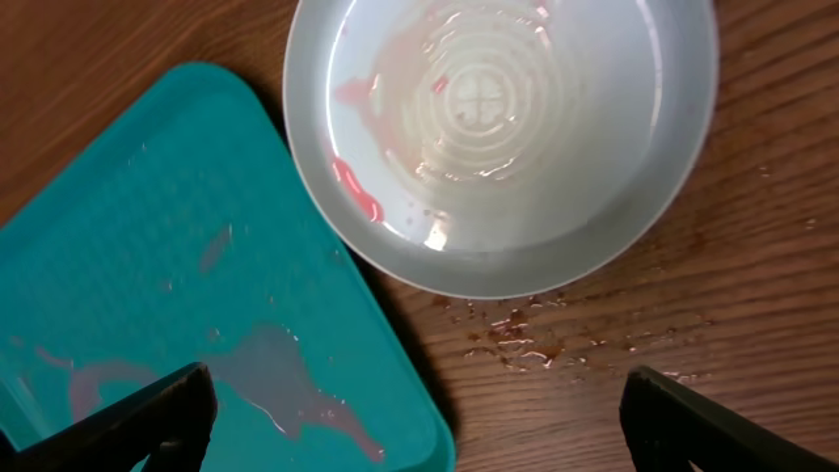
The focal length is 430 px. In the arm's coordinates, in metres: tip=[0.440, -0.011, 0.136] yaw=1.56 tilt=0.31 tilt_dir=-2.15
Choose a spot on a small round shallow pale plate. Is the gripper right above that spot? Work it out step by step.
Small round shallow pale plate: at (496, 118)
Spot straight below the gripper: (485, 239)
Offset right in the picture: about 0.002 m
Offset up in the picture: about 0.059 m
Picture right, in the arm's axes = (cos(yaw), sin(yaw)) = (cos(1.56), sin(1.56)) = (0.011, 1.000)
Picture up, in the arm's axes = (-sin(yaw), cos(yaw)) = (-1.000, 0.011)
Move = offset right * picture right + offset up * picture up = 0.002 * (0.011, 1.000) + 0.059 * (-1.000, 0.011) = (-0.059, 0.003) m
Target = tip + move = (0.440, -0.011) + (-0.059, 0.003) = (0.381, -0.008) m
Distance to move = sqrt((-0.059)^2 + 0.003^2) = 0.059 m
Lined up (within 0.02 m)? 0.059 >= 0.02, so no
